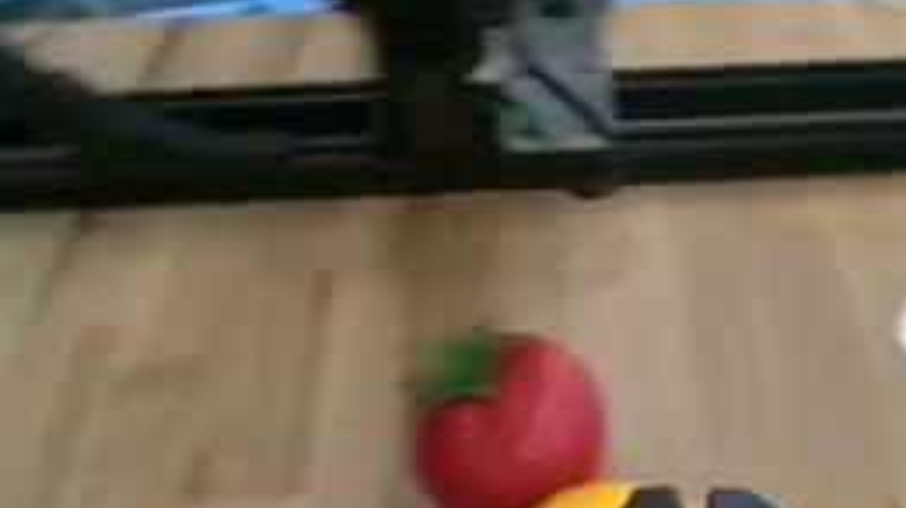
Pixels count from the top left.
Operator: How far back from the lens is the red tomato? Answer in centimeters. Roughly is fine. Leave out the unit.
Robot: 36
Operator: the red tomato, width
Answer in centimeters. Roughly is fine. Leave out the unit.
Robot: 6
